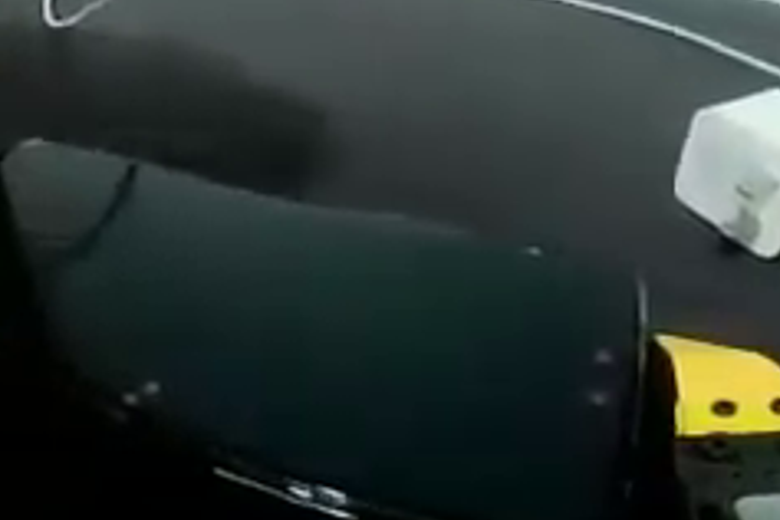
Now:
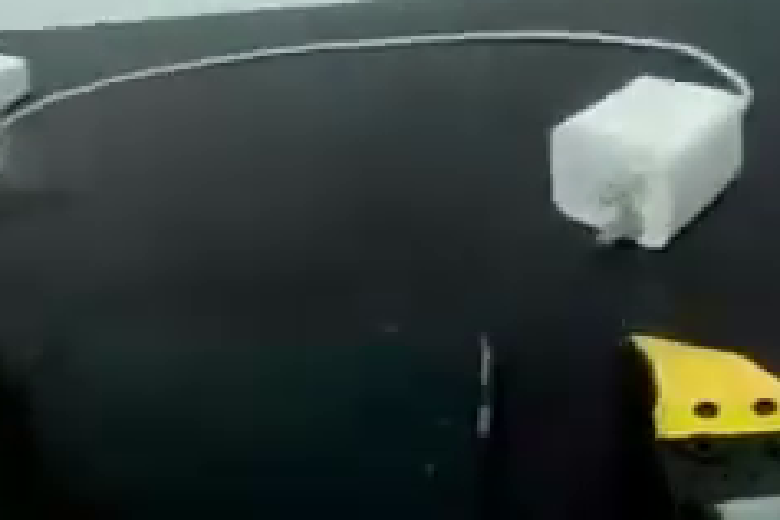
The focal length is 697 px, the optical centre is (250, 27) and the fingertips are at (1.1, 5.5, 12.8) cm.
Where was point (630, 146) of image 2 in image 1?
[772, 148]
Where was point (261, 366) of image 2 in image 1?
[382, 270]
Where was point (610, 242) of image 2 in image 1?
[722, 240]
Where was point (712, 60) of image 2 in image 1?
out of view
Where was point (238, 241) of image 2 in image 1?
[352, 135]
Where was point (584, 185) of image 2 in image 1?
[715, 174]
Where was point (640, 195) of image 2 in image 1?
[764, 200]
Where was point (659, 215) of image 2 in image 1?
[778, 225]
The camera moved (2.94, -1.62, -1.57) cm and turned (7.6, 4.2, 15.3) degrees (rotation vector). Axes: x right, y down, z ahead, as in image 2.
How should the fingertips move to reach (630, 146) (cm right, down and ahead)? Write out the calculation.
In image 1: (772, 148)
Lens distortion: too large to triangulate
Depth by eye ≈ 16.4 cm
Right of the camera ≈ 10.1 cm
Down from the camera ≈ 3.2 cm
Offset = (right, down, depth) - fingertips = (10.1, 3.2, 16.4) - (1.1, 5.5, 12.8) = (9.0, -2.3, 3.6) cm
Between the fingers? no
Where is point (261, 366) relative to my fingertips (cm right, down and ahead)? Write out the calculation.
In image 1: (382, 270)
Lens distortion: noticeable, but triangulation still works here
Corrected for the turn = (382, 270) rotated by (-7.6, -4.2, -15.3) degrees = (410, 334)
Disparity in x = 410 - 261 = 149 px
Pixels from centre = 410 - 250 = 160 px
Depth = (focal length × move right - pixels from centre × move ahead) / disparity = (697 × 2.94 - 160 × (-1.57)) / 149 = (2049.18 - (-251.2)) / 149 = 2300.38 / 149 = 15.4 cm
Right of the camera ≈ 0.3 cm
Down from the camera ≈ 8.2 cm
Offset = (right, down, depth) - fingertips = (0.3, 8.2, 15.4) - (1.1, 5.5, 12.8) = (-0.8, 2.7, 2.6) cm
Between the fingers? no
